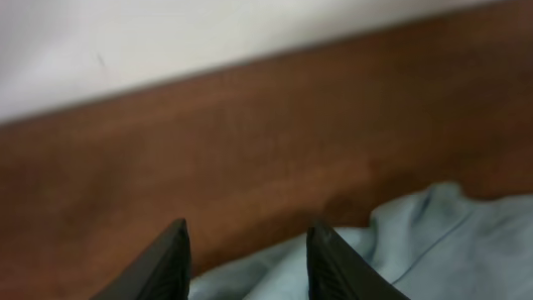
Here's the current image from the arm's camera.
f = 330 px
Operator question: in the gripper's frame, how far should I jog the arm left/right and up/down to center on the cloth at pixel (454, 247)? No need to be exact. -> right: 12 cm, then down: 8 cm
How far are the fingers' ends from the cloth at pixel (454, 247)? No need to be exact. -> 16 cm
